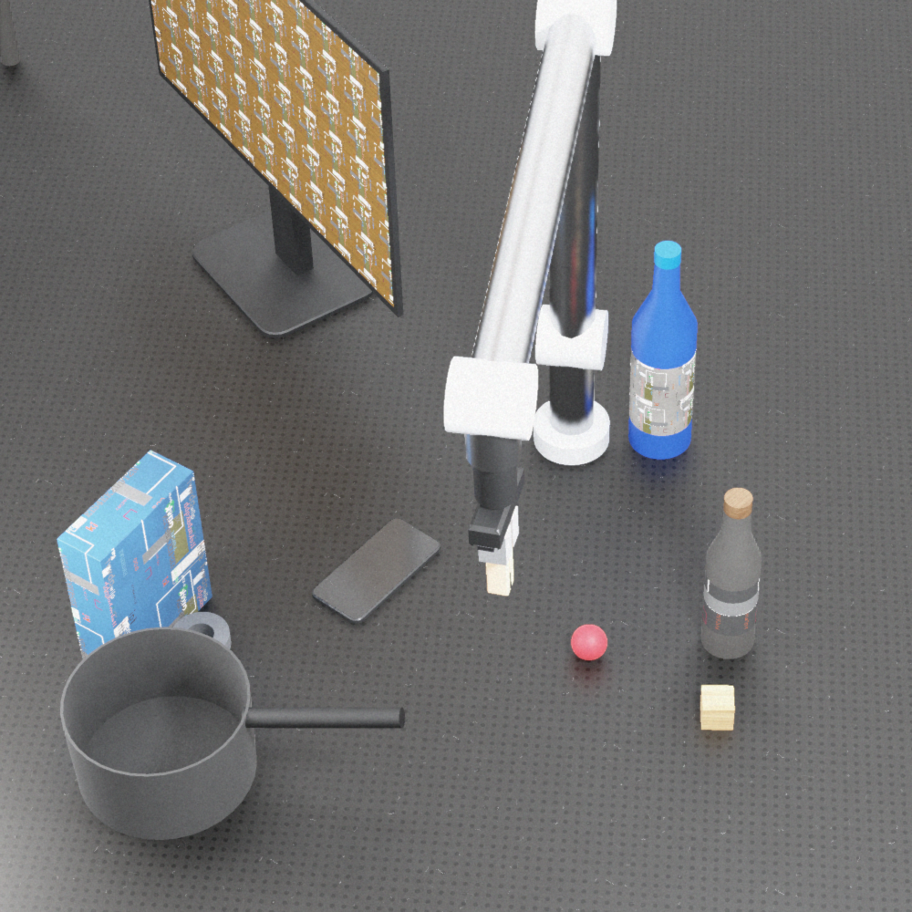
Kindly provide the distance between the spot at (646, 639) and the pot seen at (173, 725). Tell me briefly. Straight line: 54 centimetres.
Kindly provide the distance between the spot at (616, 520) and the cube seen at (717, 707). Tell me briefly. Straight line: 33 centimetres.
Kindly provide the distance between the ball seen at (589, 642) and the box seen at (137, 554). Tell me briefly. Straight line: 51 centimetres.
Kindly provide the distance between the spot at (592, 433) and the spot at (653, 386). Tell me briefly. Straight line: 11 centimetres.
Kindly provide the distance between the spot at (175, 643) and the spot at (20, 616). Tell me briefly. Straight line: 25 centimetres.
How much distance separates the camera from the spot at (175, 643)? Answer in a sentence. I'd say 269 centimetres.
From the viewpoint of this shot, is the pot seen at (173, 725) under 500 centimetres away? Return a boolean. True
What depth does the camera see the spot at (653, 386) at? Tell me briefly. Around 290 centimetres.
